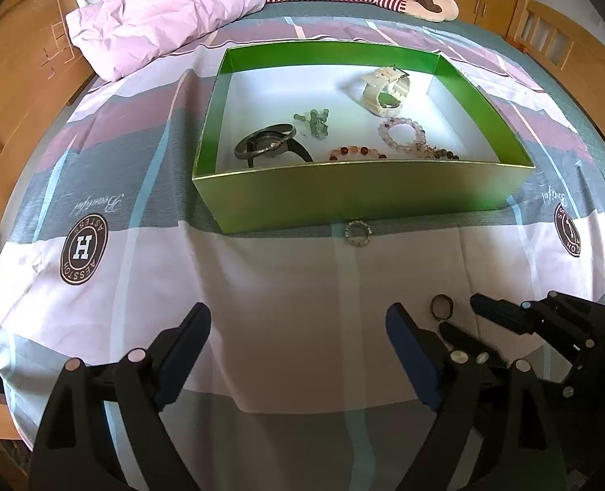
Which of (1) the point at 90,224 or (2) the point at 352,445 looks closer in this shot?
(2) the point at 352,445

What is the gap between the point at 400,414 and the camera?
0.14m

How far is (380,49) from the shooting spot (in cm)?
22.4

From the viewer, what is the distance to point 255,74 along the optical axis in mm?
245

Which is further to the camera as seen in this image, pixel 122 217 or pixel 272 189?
pixel 122 217

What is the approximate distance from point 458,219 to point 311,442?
219 mm

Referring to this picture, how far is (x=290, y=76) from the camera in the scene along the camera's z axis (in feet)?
0.84

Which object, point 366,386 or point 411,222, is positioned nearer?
point 366,386

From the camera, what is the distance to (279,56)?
22.8cm

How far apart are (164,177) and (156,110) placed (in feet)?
0.49

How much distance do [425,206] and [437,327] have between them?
3.81 inches

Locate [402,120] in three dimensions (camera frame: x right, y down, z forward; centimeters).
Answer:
(11.7, -14.4, 25.1)

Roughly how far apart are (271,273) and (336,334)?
0.210ft

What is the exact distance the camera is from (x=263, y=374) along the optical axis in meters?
0.15

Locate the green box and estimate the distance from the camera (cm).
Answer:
(359, 191), 15.9 cm

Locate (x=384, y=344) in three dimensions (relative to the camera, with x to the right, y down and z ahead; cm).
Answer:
(5.8, 7.0, 16.1)

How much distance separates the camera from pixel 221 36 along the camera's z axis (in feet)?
1.30

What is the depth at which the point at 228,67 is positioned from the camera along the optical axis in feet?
0.70
